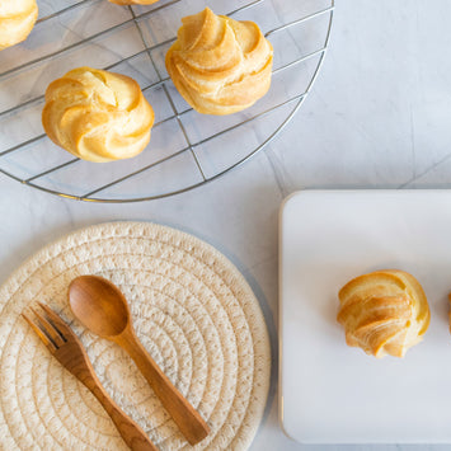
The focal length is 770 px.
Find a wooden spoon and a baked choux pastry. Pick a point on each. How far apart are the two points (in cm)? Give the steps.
Wooden spoon: at (121, 332), depth ≈ 50.3 cm
Baked choux pastry: at (97, 114), depth ≈ 44.7 cm
Gap in the image plane ≈ 13.4 cm
Depth gap = 50.3 - 44.7 = 5.6 cm
Total distance = sqrt(gap in the image plane^2 + depth gap^2) = sqrt(13.4^2 + 5.6^2) = 14.5 cm
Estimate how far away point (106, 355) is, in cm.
50.9
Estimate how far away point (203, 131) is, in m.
0.505
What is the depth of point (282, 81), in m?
0.506
